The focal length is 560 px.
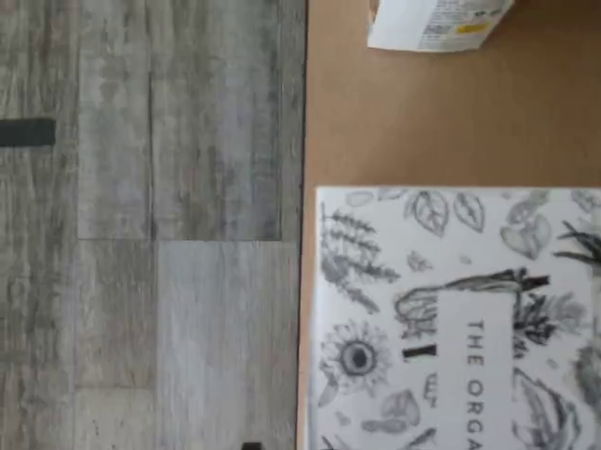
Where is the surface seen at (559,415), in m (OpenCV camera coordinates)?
(0.048, 0.035, 0.109)

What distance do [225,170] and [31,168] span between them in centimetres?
12.9

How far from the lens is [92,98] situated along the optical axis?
37.8 cm

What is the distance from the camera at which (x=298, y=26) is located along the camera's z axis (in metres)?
0.38

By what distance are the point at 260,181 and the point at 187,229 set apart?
5.8 cm

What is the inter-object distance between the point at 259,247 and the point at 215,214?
3.6 cm

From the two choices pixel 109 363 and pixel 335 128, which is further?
pixel 109 363

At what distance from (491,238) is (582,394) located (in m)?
0.03

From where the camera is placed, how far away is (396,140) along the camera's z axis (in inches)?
11.72

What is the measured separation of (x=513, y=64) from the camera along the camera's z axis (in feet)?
0.97

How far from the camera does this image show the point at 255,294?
0.37 metres

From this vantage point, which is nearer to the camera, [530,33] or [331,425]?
[331,425]

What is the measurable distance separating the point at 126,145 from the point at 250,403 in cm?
18.9

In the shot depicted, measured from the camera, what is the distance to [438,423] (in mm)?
111

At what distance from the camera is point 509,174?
29.6 cm

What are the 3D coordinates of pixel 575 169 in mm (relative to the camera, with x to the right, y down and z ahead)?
(138, -34, 295)

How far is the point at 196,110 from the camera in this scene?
376 millimetres

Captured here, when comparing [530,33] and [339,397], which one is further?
[530,33]

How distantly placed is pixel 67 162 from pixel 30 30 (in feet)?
0.30

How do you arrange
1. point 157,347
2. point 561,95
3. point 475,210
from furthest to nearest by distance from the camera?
point 157,347 → point 561,95 → point 475,210

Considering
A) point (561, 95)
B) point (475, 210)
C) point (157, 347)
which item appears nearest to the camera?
point (475, 210)

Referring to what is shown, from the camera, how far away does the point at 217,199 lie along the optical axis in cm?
37.5

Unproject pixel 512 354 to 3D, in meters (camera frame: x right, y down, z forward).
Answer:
(0.040, 0.023, 0.111)
